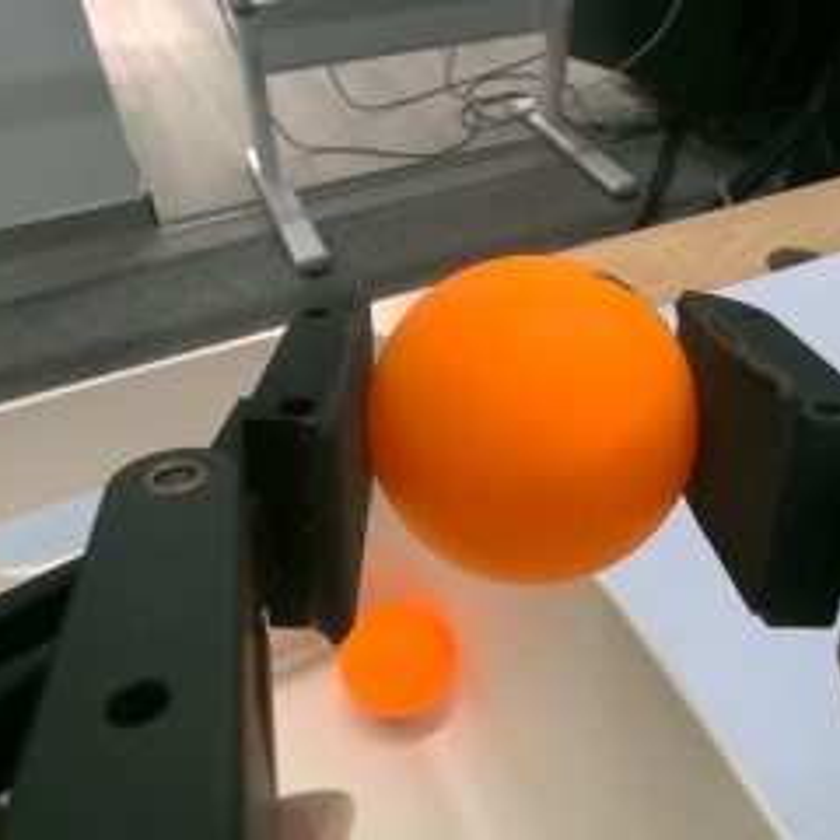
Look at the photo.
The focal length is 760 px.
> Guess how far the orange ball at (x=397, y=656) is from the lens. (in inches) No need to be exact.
11 in.
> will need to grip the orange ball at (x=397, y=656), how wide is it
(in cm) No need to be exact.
Roughly 4 cm.
